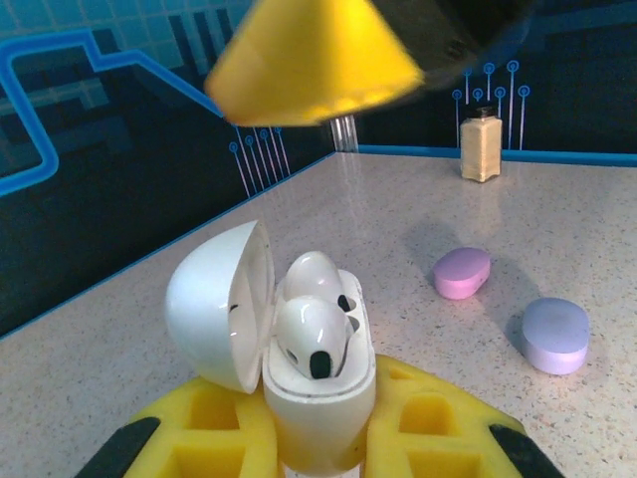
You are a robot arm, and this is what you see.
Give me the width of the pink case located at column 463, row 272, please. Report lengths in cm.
Approximately 4.2 cm.
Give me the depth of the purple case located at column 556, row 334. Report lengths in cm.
About 26.0 cm.
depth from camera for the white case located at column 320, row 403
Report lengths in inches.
The white case located at column 320, row 403 sits about 2.3 in away.
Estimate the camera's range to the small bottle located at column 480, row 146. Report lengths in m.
The small bottle located at column 480, row 146 sits about 0.525 m away.
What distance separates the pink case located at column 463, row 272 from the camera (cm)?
The pink case located at column 463, row 272 sits about 34.1 cm away.
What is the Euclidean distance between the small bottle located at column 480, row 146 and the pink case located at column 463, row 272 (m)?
About 0.257 m, straight-line.
